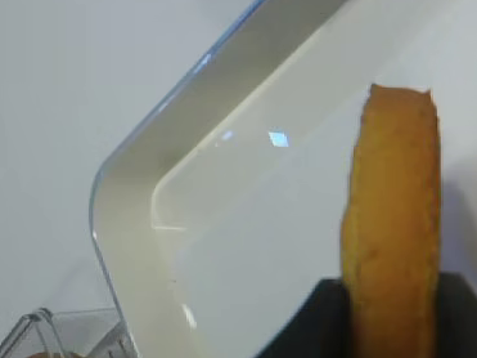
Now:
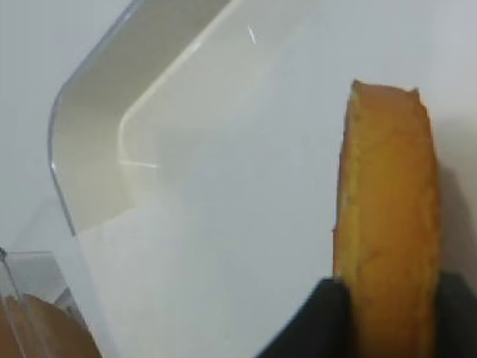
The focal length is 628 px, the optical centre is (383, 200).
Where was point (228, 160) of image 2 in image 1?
[254, 224]
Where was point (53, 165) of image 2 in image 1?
[94, 234]
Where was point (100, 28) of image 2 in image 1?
[135, 108]
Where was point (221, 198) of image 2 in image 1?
[248, 258]
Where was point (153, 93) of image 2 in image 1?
[184, 165]
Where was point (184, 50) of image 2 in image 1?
[214, 129]
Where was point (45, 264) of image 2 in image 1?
[85, 322]
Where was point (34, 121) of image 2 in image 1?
[68, 190]
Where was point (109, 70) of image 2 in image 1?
[147, 147]
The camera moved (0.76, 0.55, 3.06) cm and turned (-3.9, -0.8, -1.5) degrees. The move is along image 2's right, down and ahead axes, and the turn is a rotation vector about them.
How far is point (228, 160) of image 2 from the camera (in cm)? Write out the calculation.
In image 1: (254, 224)
Lens distortion: small
Corrected for the turn = (254, 224) rotated by (3.9, 0.8, 1.5) degrees = (263, 178)
Shift in x = 263 − 228 = 35 px
Pixels from centre = 263 − 383 = -120 px
Depth = (focal length × move right − pixels from centre × move ahead) ÷ shift = (628 × 0.76 − (-120) × 3.06) ÷ 35 = (477.28 − (-367.2)) ÷ 35 = 844.48 ÷ 35 = 24.1 cm
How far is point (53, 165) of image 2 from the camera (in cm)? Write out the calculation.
In image 1: (94, 234)
Lens distortion: small
Corrected for the turn = (94, 234) rotated by (3.9, 0.8, 1.5) degrees = (105, 184)
Shift in x = 105 − 53 = 52 px
Pixels from centre = 105 − 383 = -278 px
Depth = (focal length × move right − pixels from centre × move ahead) ÷ shift = (628 × 0.76 − (-278) × 3.06) ÷ 52 = (477.28 − (-850.68)) ÷ 52 = 1327.96 ÷ 52 = 25.5 cm
